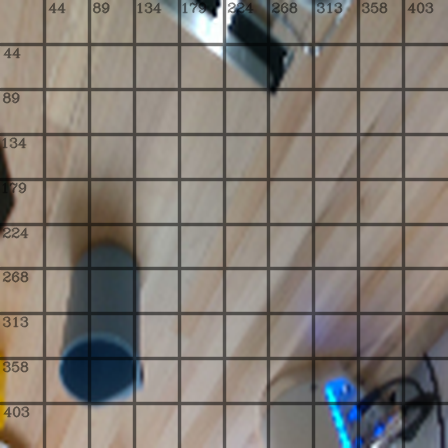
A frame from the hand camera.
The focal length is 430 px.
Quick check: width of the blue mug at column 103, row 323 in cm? 6.7
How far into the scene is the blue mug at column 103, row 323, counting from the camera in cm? 41.9
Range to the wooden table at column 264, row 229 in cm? 50.1
